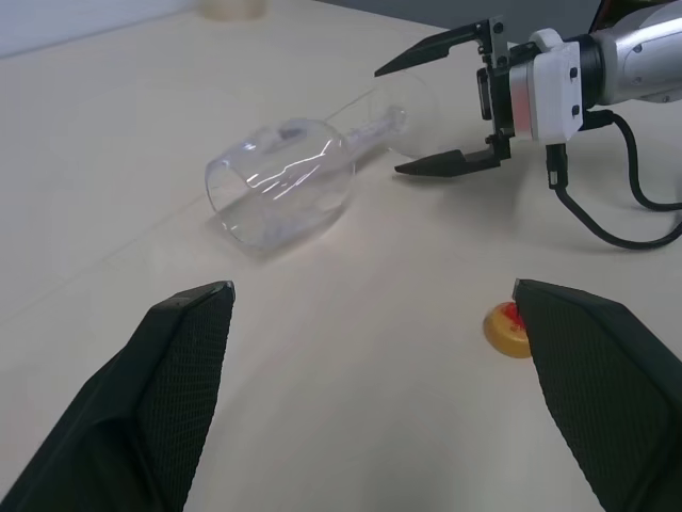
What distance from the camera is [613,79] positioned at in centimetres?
24.9

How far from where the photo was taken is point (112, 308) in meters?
0.244

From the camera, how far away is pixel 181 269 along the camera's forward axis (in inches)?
10.64

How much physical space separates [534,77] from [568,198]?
8.4 centimetres

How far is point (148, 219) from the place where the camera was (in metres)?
0.304

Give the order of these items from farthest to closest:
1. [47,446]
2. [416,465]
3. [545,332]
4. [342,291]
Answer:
[342,291]
[416,465]
[545,332]
[47,446]

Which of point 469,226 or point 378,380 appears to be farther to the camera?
point 469,226

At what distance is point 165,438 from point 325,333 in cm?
17.4

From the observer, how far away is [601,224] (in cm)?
30.5

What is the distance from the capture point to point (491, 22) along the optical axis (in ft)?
0.824

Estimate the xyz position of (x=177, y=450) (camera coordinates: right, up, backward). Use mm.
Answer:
(-26, -31, -67)

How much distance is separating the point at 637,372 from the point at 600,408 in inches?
0.45

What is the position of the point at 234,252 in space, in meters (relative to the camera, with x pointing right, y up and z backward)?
(-0.071, 0.004, -0.283)

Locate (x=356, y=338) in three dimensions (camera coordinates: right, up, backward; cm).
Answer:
(0.8, -4.5, -23.4)

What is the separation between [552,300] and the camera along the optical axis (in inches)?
3.40

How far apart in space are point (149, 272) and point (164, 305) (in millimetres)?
208

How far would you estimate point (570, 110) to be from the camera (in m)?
0.237

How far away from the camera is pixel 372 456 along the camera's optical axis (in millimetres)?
187

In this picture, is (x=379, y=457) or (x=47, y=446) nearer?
(x=47, y=446)

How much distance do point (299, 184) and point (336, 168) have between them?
33mm

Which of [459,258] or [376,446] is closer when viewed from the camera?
[376,446]

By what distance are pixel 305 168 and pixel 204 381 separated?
0.815ft

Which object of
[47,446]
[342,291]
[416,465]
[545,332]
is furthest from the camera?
[342,291]
